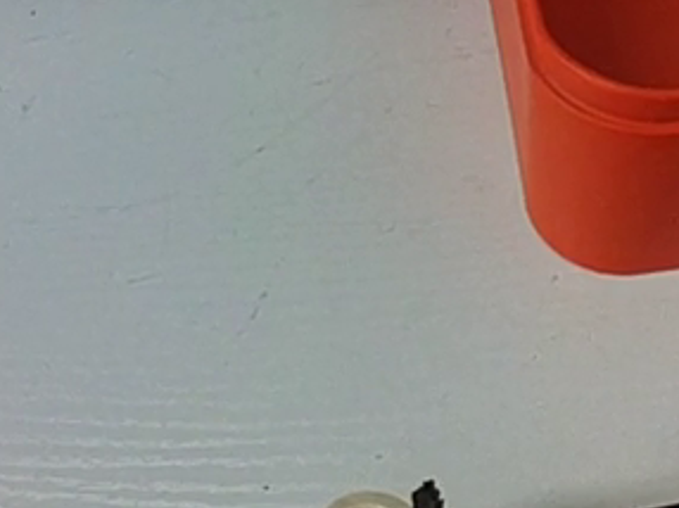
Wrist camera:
How far is the spot at x=661, y=426 from where the picture was taken? -> 155 mm.
Need depth of the spot at x=157, y=407 from the camera. -> 178 mm.
what is distance between the spot at x=354, y=423 and the spot at x=70, y=27 -> 165 mm.
distance the spot at x=157, y=407 and the spot at x=36, y=188 -> 79 mm.
the depth at the spot at x=271, y=205? -> 201 mm.
From the camera, how far is the spot at x=70, y=27? -> 252 mm.
